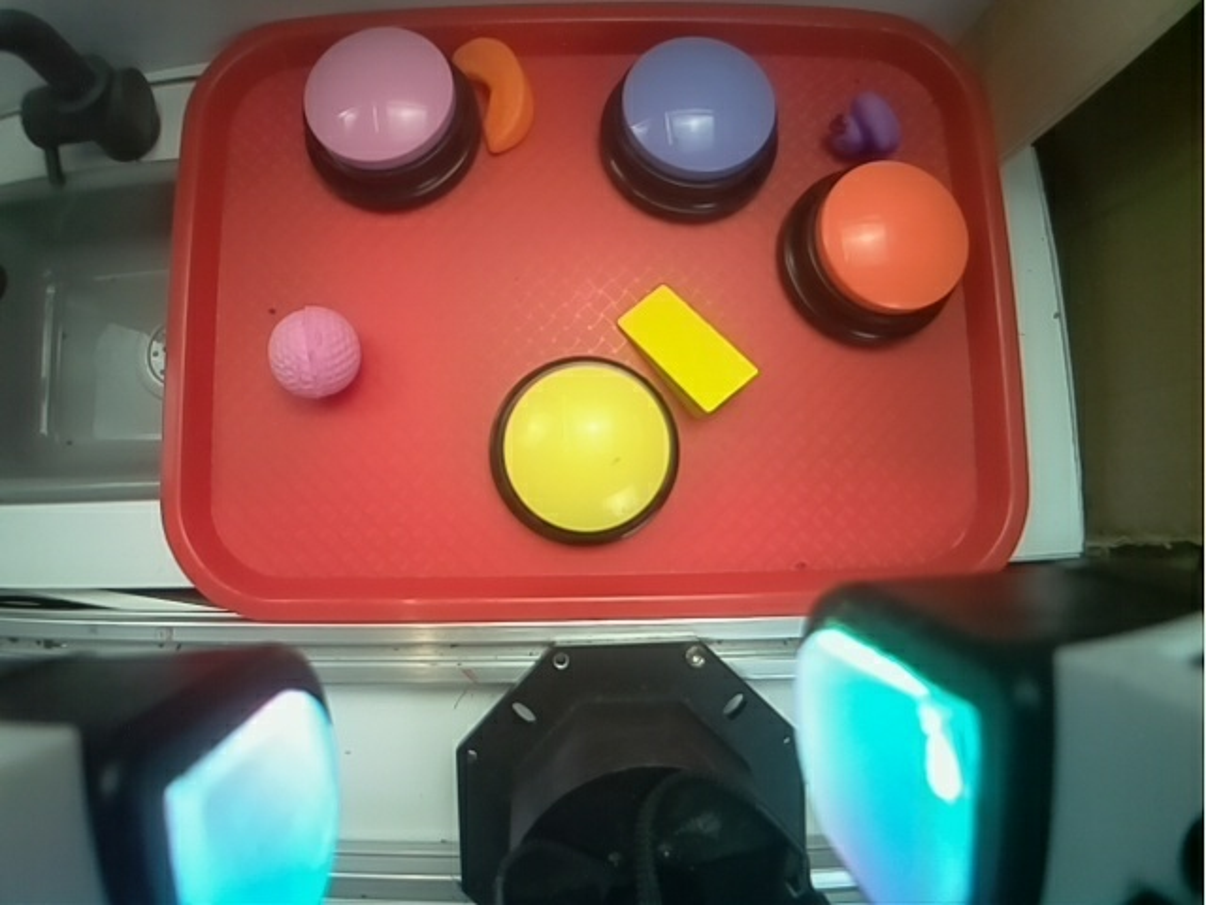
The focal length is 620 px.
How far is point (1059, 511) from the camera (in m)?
0.33
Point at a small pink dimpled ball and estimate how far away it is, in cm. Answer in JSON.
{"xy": [313, 351], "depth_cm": 28.6}
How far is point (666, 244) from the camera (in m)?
0.32
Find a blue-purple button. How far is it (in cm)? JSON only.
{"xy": [692, 117], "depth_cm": 29.2}
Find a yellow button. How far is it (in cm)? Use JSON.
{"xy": [586, 449], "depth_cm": 28.1}
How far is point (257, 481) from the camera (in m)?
0.31
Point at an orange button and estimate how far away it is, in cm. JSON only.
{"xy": [882, 246], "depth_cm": 29.0}
